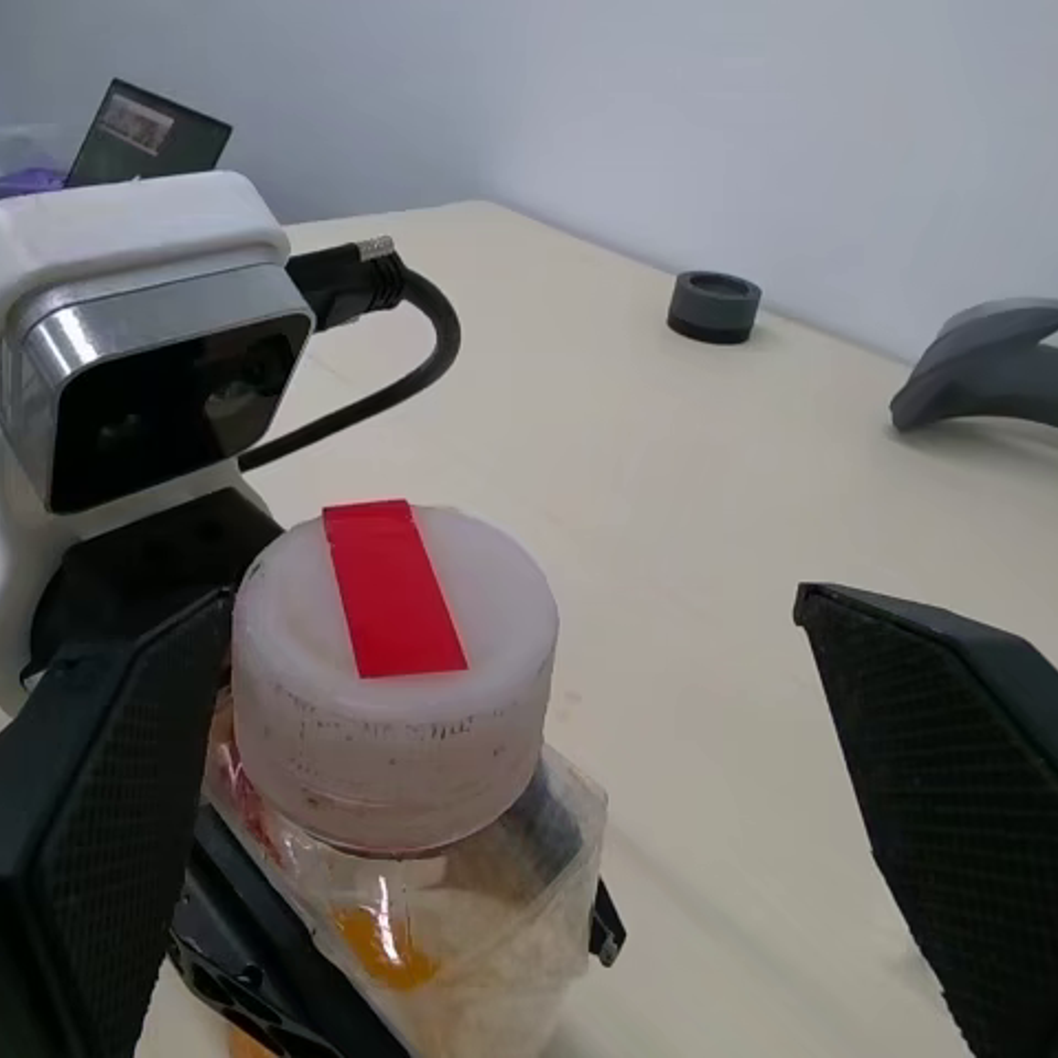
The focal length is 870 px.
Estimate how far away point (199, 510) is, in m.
0.17
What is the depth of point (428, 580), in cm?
10.6
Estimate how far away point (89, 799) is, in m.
0.07
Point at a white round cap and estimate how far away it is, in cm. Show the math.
Location: (386, 754)
Edges: (234, 673), (549, 684)
Span in the image = sqrt((549 - 234)^2 + (684 - 673)^2) = 315 px
True span: about 3.7 cm
Depth = focal length * true span / span in the image = 870 * 3.7 / 315 = 10.2 cm
